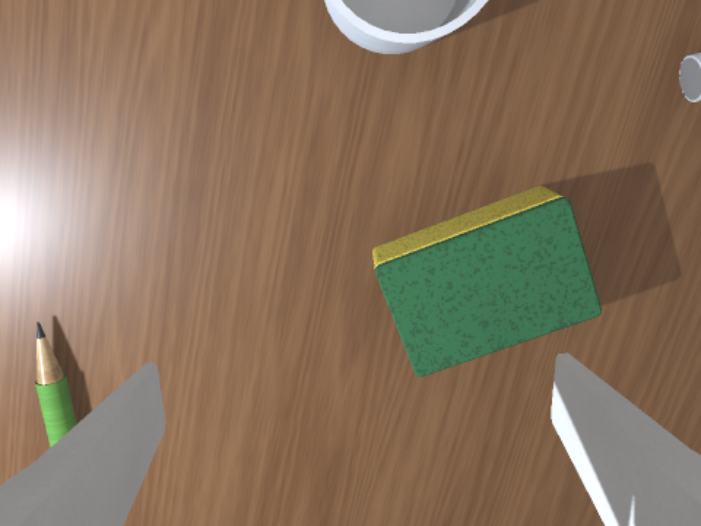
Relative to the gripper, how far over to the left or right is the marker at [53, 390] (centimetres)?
15.8cm to the left
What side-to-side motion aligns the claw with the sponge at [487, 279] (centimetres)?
6.2cm to the right
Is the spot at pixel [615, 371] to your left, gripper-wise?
no
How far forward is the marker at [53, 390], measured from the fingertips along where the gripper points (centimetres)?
15.6cm
